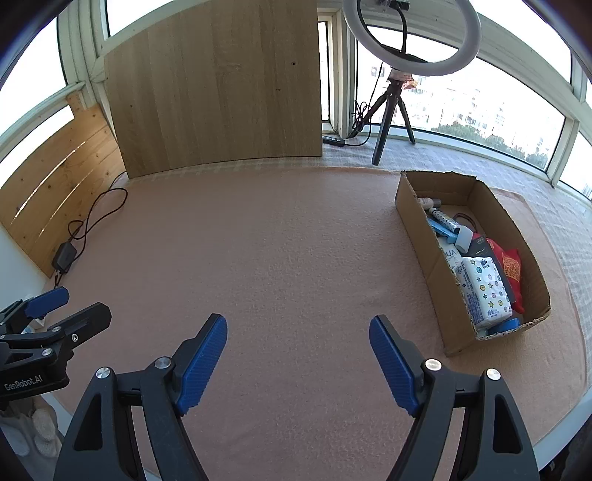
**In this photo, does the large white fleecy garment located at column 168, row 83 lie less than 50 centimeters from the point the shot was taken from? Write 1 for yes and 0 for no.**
No large white fleecy garment in this image

**Estimate the camera's range to the spot at pixel column 333, row 324. Round it.**
Approx. 24 centimeters

**Compute the depth of the spot at pixel column 237, row 103 in camera coordinates. Round it.**
Approx. 39 centimeters

**How long would a straight line from the spot at pixel column 231, row 150 to the pink felt-covered tabletop located at column 289, row 259 be? Round it.**
Approx. 33 centimeters

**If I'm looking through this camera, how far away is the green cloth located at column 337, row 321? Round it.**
Not found

